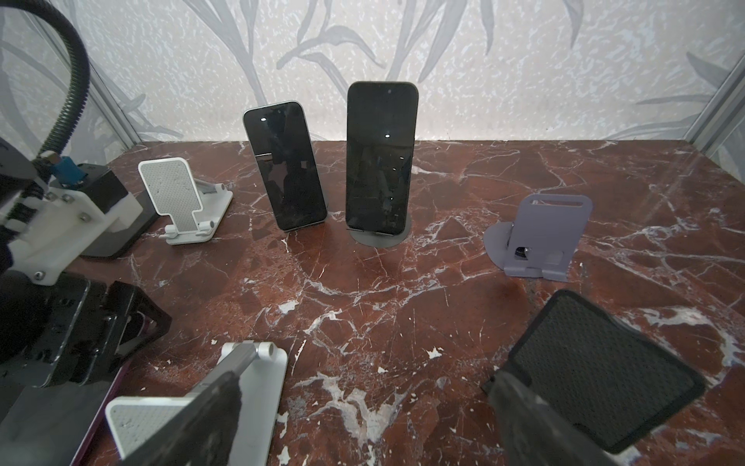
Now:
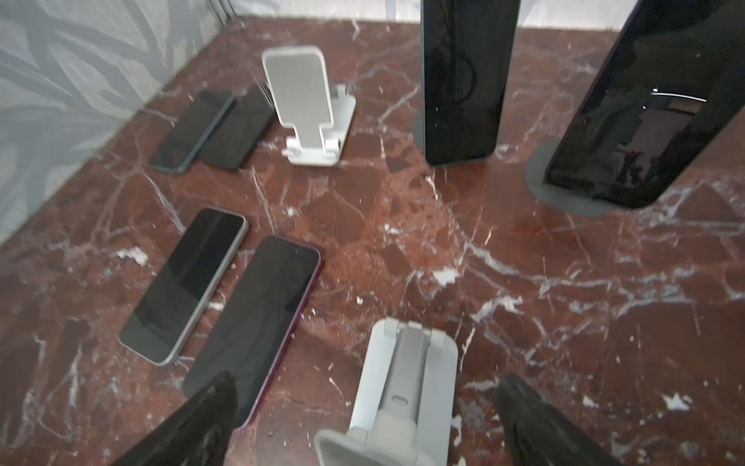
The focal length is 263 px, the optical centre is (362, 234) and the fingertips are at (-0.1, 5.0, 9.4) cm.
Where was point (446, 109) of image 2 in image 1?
[282, 189]
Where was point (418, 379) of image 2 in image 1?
[235, 371]
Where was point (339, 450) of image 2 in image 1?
[126, 411]
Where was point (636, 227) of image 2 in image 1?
[415, 248]
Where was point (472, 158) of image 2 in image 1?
[314, 222]
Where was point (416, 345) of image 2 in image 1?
[241, 351]
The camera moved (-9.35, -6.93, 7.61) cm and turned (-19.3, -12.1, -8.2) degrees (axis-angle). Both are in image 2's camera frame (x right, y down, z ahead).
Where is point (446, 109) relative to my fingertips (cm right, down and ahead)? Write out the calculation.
Same point in image 1: (282, 189)
Lens distortion: small
With the camera's turn undone = (282, 189) rotated by (19.3, 12.1, 8.2) degrees = (348, 84)
Disparity in x = 348 - 446 = -98 px
Pixels from centre = 348 - 362 = -14 px
Depth = (focal length * move right - pixels from centre * move ahead) / disparity = (263 * (-9.35) - (-14) * 7.61) / (-98) = (-2459.05 - (-106.54)) / (-98) = -2352.51 / (-98) = 24.0 cm
Right of the camera ≈ 7.6 cm
Down from the camera ≈ -10.7 cm
Offset = (right, down, depth) - fingertips = (7.6, -10.7, 24.0) - (-0.1, 5.0, 9.4) = (7.7, -15.7, 14.6) cm
Between the fingers? no
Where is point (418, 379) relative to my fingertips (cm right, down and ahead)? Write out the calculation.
Same point in image 1: (235, 371)
Lens distortion: small
With the camera's turn undone = (235, 371) rotated by (19.3, 12.1, 8.2) degrees = (297, 254)
Disparity in y = 254 - 379 = -125 px
Pixels from centre = 254 - 234 = 20 px
Depth = (focal length * move down - pixels from centre * move ahead) / disparity = (263 * (-6.93) - 20 * 7.61) / (-125) = (-1822.59 - 152.2) / (-125) = -1974.79 / (-125) = 15.8 cm
Right of the camera ≈ 3.3 cm
Down from the camera ≈ 8.1 cm
Offset = (right, down, depth) - fingertips = (3.3, 8.1, 15.8) - (-0.1, 5.0, 9.4) = (3.4, 3.1, 6.4) cm
Between the fingers? no
